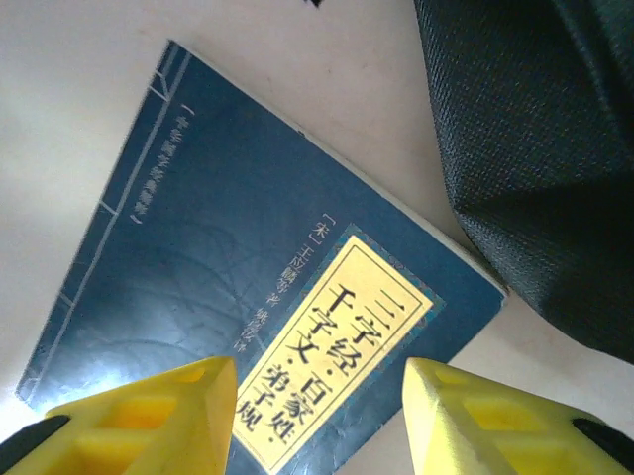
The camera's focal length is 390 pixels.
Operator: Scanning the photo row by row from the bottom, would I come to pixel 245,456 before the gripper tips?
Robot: yes
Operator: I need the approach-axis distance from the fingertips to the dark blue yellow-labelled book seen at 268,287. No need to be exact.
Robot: 4cm
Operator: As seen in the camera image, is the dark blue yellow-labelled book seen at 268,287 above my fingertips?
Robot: yes
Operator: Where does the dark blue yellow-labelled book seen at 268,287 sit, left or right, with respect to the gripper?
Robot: left
